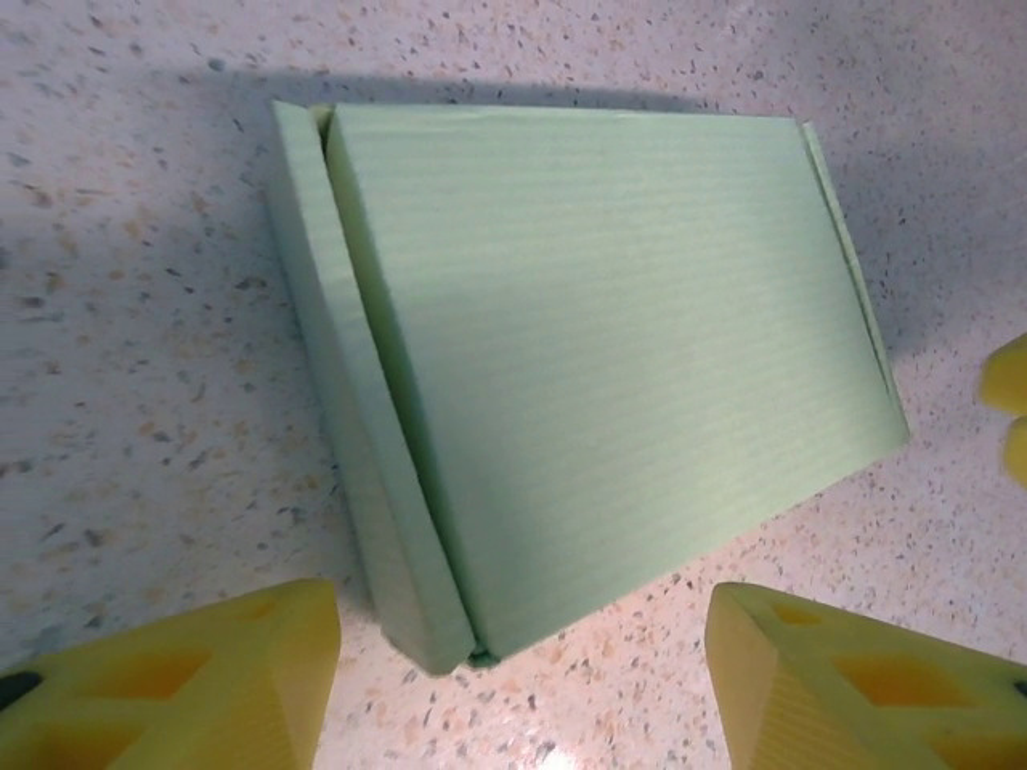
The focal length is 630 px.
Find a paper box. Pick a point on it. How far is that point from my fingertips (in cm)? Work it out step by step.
Where the fingertips would meet: at (521, 613), depth: about 9.3 cm
Paper box: at (597, 352), depth: about 12.8 cm
Ahead = object depth - fingertip depth = 12.8 - 9.3 = 3.5 cm
Right of the fingertips: about 1.6 cm
Down from the fingertips: about -4.1 cm
Straight-line distance = sqrt(ahead^2 + right^2 + down^2) = sqrt(3.5^2 + 1.6^2 + (-4.1)^2) = 5.6 cm
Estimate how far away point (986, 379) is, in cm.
18.9
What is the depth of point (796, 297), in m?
0.164
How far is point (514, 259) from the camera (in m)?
0.122
